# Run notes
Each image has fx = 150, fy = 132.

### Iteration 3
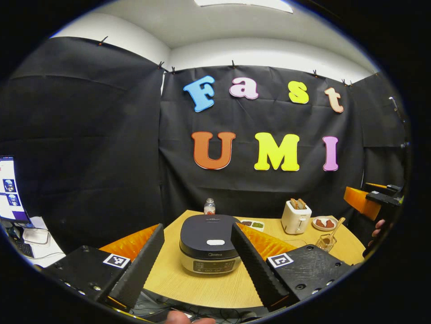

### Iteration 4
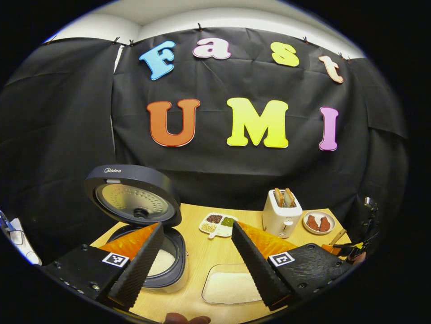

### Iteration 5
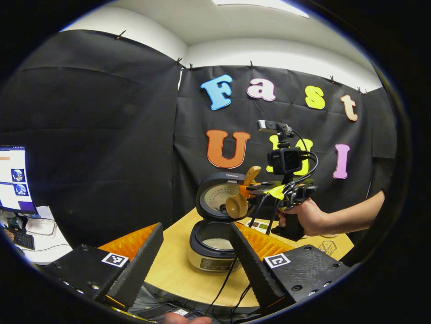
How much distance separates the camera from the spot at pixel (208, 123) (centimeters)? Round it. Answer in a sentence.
It's 103 cm away.

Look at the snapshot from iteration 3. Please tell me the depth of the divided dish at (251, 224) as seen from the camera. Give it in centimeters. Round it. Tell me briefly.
Roughly 74 cm from the viewpoint.

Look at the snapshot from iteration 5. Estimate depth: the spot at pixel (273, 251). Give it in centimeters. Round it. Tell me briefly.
8 cm from the camera.

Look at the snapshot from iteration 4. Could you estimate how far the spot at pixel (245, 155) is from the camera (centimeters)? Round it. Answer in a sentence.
The spot at pixel (245, 155) sits about 75 cm away.

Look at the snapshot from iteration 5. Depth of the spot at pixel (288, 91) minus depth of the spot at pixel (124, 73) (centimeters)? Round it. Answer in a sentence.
Depth difference is 32 cm.

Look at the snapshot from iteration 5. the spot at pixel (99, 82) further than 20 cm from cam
yes

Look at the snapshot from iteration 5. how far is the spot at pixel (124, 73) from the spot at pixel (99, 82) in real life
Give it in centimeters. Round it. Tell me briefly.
Best guess: 18 cm.

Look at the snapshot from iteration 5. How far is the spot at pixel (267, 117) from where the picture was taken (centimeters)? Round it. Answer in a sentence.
I'd estimate 94 cm.

